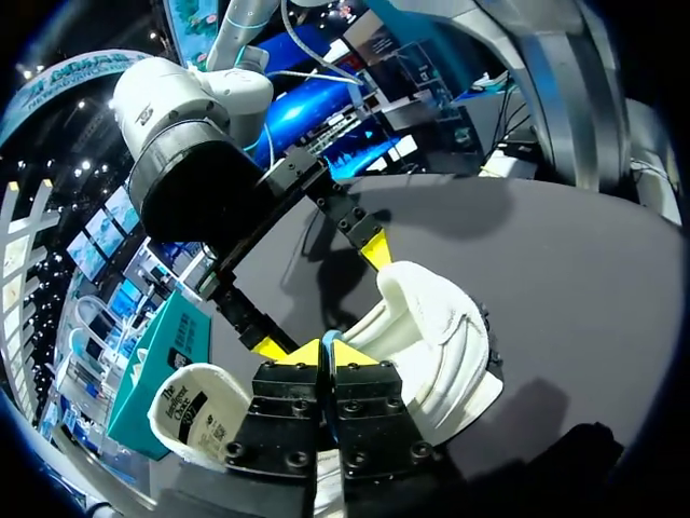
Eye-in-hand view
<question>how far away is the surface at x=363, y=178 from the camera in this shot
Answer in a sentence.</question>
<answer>It's 61.1 cm away.</answer>
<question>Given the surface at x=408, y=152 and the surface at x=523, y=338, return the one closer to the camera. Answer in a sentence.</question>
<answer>Pretty sure it's the surface at x=523, y=338.</answer>
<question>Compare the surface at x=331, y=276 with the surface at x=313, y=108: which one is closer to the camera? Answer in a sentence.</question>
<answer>It's the surface at x=331, y=276.</answer>
